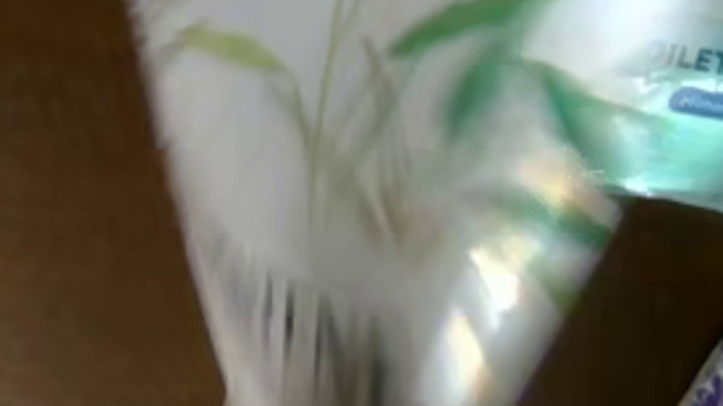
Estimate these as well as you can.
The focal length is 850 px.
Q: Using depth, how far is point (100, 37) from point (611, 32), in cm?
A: 10.2 cm
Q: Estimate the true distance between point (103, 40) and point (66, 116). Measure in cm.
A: 1.7 cm
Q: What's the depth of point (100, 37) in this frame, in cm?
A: 16.9 cm
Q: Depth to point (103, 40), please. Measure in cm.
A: 17.0 cm
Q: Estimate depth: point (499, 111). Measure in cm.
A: 17.7 cm
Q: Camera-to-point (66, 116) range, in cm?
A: 17.2 cm
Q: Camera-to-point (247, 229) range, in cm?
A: 17.7 cm
